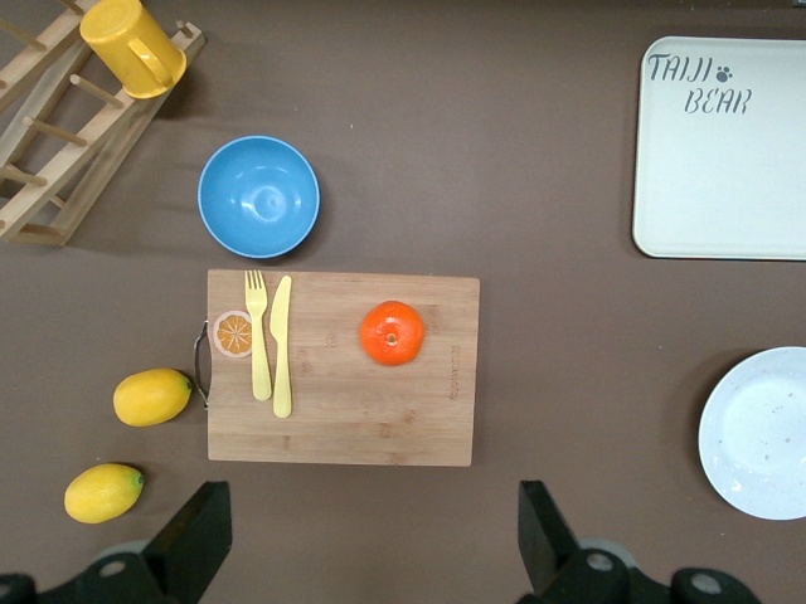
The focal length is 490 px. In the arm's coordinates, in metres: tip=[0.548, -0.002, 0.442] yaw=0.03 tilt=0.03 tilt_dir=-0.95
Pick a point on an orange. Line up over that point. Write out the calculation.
Orange: at (391, 334)
Going straight down, the gripper lands at: (392, 324)
Offset right in the picture ≈ -0.001 m
Offset up in the picture ≈ -0.011 m
Picture right, in the arm's axes = (cos(yaw), sin(yaw)) = (cos(0.03), sin(0.03)) = (1.000, 0.030)
Picture up, in the arm's axes = (-sin(yaw), cos(yaw)) = (-0.030, 1.000)
Move = offset right × picture right + offset up × picture up = -0.001 × (1.000, 0.030) + (-0.011) × (-0.030, 1.000) = (-0.001, -0.011) m
Goal = tip + move = (0.548, -0.002) + (-0.001, -0.011) = (0.547, -0.013) m
Length of the move = √((-0.001)² + (-0.011)²) = 0.011 m
Lined up before moving (within 0.02 m)? 0.011 < 0.02, so yes
